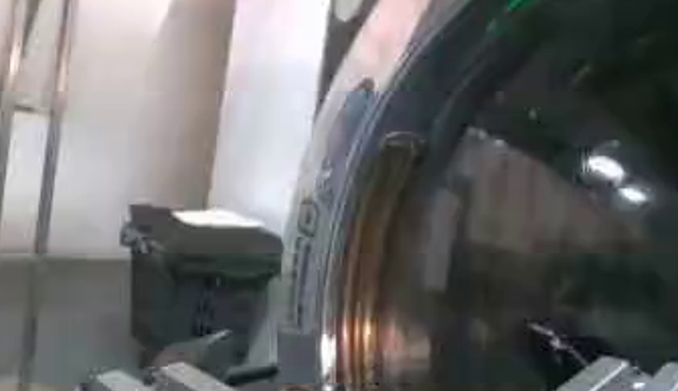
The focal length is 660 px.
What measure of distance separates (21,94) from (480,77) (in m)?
1.34

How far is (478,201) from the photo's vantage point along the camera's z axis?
1.419 ft

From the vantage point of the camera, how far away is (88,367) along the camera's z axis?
1.80 m

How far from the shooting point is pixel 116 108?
1.67 metres

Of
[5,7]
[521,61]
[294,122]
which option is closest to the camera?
[521,61]

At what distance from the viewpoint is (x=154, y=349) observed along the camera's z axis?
5.705ft

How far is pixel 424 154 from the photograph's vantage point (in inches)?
16.33

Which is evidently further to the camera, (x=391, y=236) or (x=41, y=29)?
(x=41, y=29)

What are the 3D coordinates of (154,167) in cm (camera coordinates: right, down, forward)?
(-94.7, -14.8, 340.9)

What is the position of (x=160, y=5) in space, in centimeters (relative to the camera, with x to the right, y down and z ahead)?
(-44.9, -48.1, 166.0)

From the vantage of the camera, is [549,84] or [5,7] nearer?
[549,84]

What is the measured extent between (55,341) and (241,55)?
1046mm

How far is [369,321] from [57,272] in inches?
112.39

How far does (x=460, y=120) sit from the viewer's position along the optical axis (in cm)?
41.5

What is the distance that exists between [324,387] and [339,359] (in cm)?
1.9

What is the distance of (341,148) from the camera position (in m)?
0.40

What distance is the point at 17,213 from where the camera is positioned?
3.06m

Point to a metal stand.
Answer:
(33, 165)
